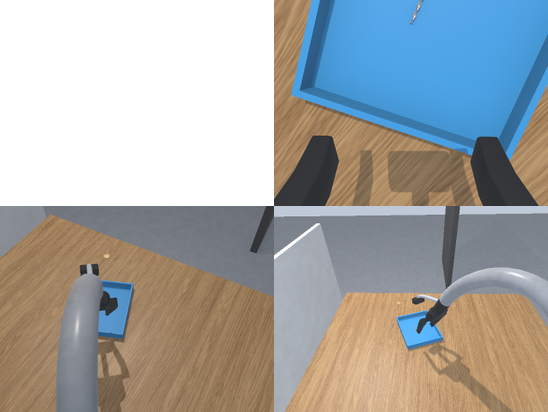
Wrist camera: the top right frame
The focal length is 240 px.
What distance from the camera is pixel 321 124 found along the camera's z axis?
210 millimetres

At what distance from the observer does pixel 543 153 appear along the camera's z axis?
0.695 feet

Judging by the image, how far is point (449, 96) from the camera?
198 mm

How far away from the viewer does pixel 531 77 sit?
0.612ft

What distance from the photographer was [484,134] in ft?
0.67

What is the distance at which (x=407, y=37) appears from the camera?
187 millimetres

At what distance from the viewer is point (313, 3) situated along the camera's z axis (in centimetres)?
16.3

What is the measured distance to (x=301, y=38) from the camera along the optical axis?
19.2 centimetres

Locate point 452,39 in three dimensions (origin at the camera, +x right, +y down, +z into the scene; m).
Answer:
(0.031, -0.049, 0.187)

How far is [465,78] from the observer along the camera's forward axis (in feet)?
0.64
